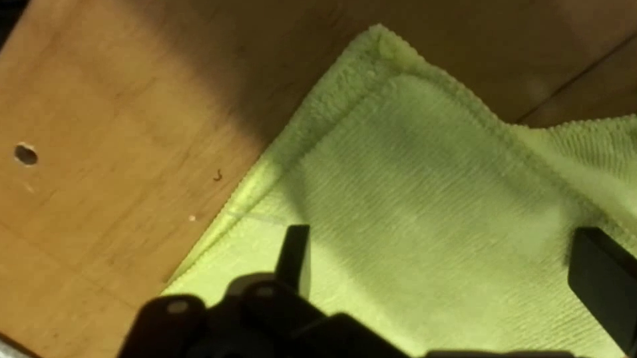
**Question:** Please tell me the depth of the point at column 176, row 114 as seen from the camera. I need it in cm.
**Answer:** That's 18.3 cm.

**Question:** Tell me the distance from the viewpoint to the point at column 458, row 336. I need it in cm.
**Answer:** Approximately 19.6 cm.

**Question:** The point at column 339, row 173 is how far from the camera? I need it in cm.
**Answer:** 17.5 cm.

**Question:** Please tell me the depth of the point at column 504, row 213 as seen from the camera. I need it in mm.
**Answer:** The camera is 168 mm from the point at column 504, row 213.

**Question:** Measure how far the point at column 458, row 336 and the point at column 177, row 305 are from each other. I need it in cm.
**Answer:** I'd say 12.9 cm.

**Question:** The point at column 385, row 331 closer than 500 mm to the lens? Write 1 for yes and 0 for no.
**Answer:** 1

